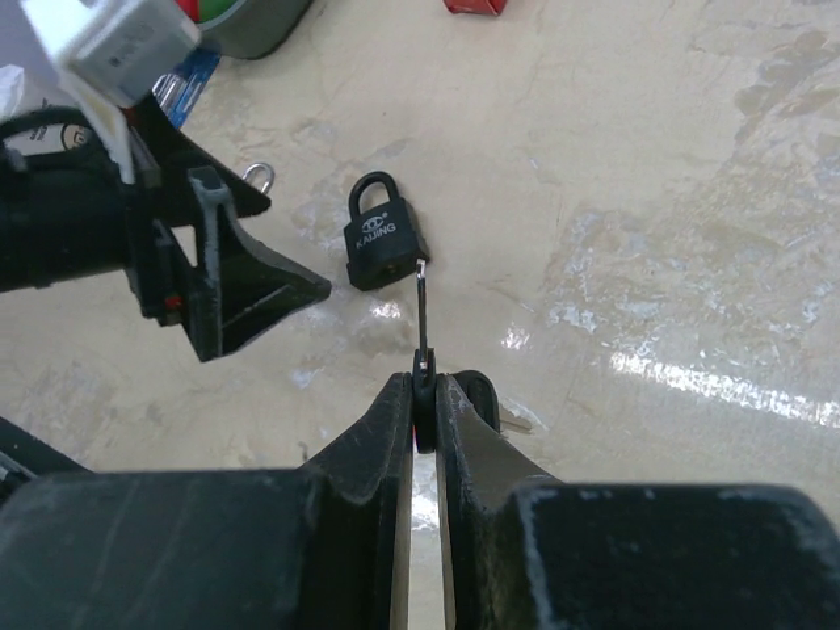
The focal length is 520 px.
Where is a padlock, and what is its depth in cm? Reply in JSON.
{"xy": [386, 243], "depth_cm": 34.9}
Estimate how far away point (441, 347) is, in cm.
34.4
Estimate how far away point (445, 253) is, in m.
0.360
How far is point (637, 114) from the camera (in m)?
0.324
